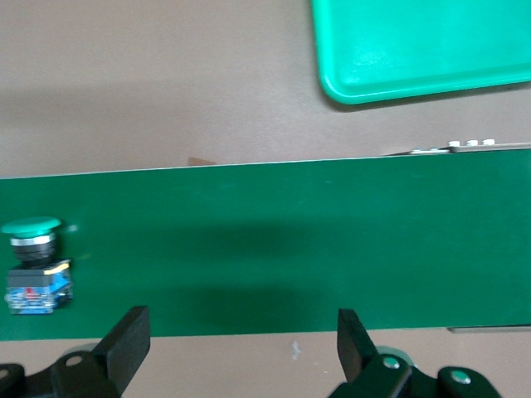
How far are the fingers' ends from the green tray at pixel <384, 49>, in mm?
291 mm
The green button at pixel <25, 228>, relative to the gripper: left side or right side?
left
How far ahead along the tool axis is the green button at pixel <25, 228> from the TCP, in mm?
101 mm
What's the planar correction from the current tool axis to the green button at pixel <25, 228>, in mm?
left by 186 mm, up by 26 mm
